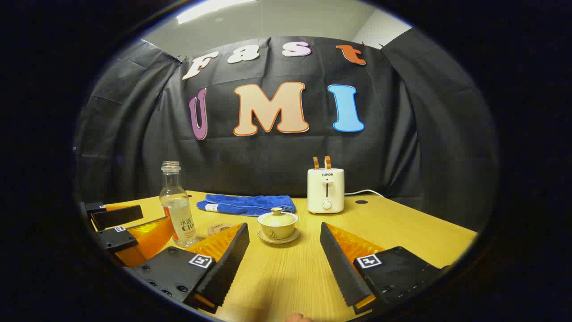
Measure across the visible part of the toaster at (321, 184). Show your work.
True span ≈ 12.4 cm
Endpoints: (307, 184), (344, 184)
Span in pixels = 344 − 307 = 37 px
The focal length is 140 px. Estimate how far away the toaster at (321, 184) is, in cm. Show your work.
Distance = focal length × true span ÷ span in pixels = 140 × 12.4 ÷ 37 = 46.9 cm
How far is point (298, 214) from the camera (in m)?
0.474
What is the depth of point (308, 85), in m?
0.656
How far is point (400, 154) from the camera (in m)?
0.576
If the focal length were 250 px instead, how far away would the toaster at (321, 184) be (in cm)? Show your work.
Distance = focal length × true span ÷ span in pixels = 250 × 12.4 ÷ 37 = 83.8 cm
